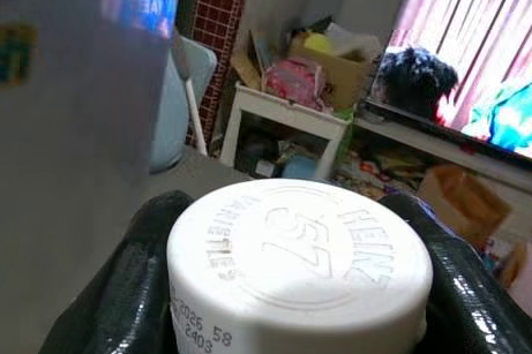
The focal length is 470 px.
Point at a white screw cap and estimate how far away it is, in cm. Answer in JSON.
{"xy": [300, 287], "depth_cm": 5.9}
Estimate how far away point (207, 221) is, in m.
0.068
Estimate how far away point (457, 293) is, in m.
0.063
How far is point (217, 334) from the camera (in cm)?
5.8
